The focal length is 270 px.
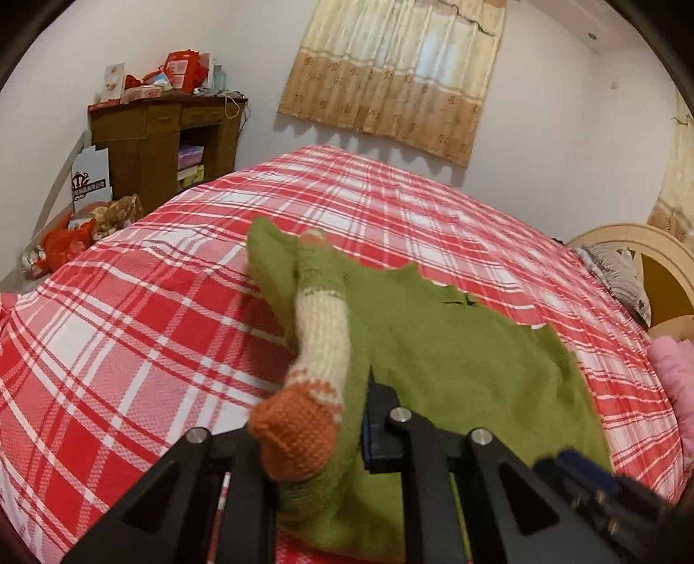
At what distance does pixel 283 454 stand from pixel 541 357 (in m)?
0.305

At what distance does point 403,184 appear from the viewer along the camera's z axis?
80.6 cm

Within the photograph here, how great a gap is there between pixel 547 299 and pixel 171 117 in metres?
1.741

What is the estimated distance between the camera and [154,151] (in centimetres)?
99.4

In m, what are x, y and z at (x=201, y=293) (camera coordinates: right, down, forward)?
(-0.113, -0.001, 0.199)

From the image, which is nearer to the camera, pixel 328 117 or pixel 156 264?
pixel 156 264

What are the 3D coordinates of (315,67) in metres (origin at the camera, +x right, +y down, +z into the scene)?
(-0.171, -1.684, 1.415)

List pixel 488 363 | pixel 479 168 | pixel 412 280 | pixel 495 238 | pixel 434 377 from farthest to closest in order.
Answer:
pixel 479 168
pixel 495 238
pixel 412 280
pixel 488 363
pixel 434 377

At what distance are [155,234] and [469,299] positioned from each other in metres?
0.392

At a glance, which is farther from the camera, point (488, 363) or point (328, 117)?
point (328, 117)

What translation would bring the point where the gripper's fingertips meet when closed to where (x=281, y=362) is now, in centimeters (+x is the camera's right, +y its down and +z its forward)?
(-3.9, 1.2, 4.5)

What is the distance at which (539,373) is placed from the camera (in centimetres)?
20.8

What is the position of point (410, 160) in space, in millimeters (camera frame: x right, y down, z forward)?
(561, -1035, 1807)

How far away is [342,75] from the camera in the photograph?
1438 millimetres

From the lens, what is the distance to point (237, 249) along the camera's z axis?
26.1cm

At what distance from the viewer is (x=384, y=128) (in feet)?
5.356

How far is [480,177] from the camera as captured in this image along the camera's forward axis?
1754mm

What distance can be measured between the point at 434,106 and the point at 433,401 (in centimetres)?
205.7

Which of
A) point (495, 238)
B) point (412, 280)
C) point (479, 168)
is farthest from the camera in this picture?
point (479, 168)

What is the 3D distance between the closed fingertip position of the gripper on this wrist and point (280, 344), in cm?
7.0

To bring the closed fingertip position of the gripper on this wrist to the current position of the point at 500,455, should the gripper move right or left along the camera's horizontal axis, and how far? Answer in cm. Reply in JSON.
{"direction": "right", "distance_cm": 4.7}

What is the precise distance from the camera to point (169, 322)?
6.64 inches

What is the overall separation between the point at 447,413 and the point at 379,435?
0.115 metres

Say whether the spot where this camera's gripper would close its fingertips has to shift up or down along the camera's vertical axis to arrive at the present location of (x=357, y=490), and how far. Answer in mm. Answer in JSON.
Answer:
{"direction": "down", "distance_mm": 66}

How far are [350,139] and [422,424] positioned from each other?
83.16 inches

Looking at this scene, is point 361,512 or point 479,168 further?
point 479,168

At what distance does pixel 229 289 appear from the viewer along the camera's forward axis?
214mm
